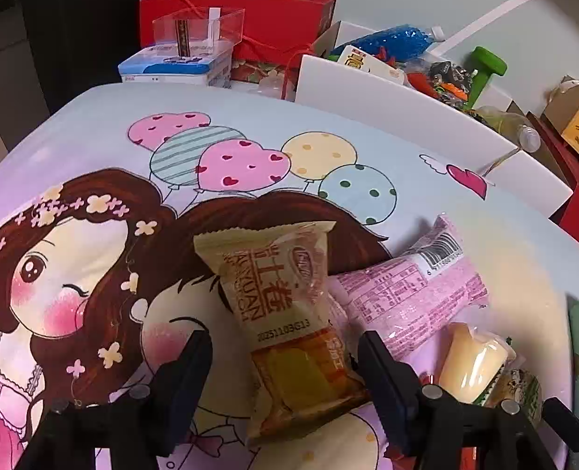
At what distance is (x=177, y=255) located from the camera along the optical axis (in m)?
0.150

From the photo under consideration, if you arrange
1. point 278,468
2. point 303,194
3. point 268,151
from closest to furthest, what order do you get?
point 278,468, point 303,194, point 268,151

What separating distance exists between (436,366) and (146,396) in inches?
5.78

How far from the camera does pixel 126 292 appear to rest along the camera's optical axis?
0.132 m

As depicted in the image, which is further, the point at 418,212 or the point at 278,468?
the point at 418,212

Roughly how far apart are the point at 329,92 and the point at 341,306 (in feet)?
0.843

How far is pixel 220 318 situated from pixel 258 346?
3.7 centimetres

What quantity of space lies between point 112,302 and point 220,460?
96 mm

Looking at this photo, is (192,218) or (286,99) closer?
(192,218)

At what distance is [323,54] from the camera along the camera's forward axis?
1.390ft

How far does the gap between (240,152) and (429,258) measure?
0.151 m

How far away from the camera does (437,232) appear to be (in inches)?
6.00

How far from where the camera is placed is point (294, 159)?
0.214 meters

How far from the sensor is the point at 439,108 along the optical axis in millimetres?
266

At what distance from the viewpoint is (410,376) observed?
3.11 inches

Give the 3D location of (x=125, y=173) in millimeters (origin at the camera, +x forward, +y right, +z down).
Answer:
(178, -116, -47)

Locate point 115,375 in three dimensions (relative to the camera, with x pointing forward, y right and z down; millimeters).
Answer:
(107, -84, 65)

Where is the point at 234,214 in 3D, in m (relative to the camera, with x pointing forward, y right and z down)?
(0.174, -0.034, -0.013)

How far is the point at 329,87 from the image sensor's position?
0.291m

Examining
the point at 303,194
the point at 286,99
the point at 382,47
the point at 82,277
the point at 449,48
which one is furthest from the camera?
the point at 449,48

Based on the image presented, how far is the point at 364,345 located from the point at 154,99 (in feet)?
0.928

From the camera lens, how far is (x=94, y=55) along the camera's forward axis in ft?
1.025
